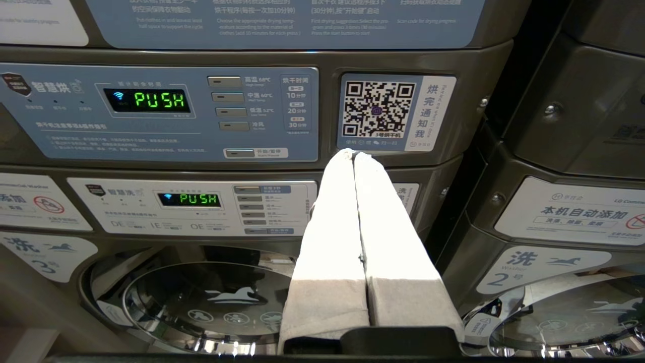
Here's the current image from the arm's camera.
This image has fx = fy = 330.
[request] Looking at this photo, what's the depth of the spot at pixel 157,108, in millimeters? Roughly is fine.
[reply] 295 mm
[request] Looking at this photo, what's the depth of the display seen at 146,100, in millimeters? Roughly is fine.
[reply] 289 mm
[request] Looking at this photo, what's the depth of the spot at pixel 282,284, in millimeters? Roughly is fine.
[reply] 587 mm
[request] Looking at this photo, what's the depth of the spot at pixel 289,242, in millimeters? Roughly is fine.
[reply] 454 mm
[request] Looking at this photo, what's the depth of the spot at pixel 84,73, in millimeters? Roughly is fine.
[reply] 271 mm
[request] Looking at this photo, what's the depth of the spot at pixel 74,86, in millimeters? Roughly is fine.
[reply] 280 mm
